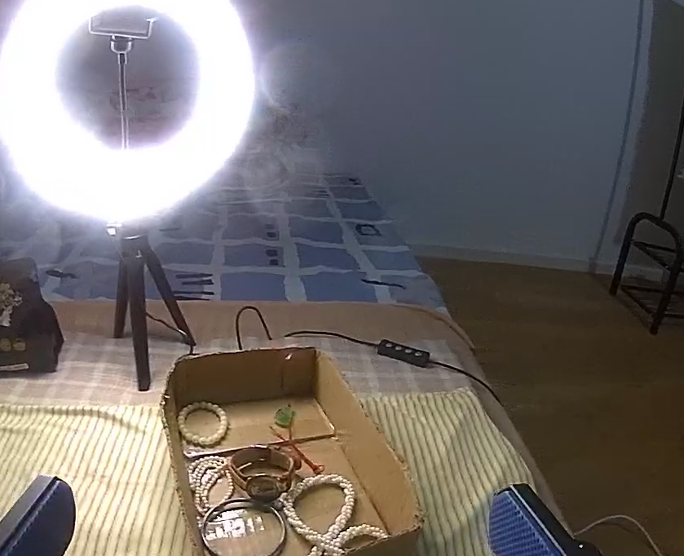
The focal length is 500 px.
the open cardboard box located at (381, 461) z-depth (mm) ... 415
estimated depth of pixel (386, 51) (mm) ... 1669
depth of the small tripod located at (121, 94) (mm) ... 464
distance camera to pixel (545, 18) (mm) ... 1666
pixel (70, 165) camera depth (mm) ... 473
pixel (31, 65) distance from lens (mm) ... 410
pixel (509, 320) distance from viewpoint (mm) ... 1590
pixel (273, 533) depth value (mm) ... 371
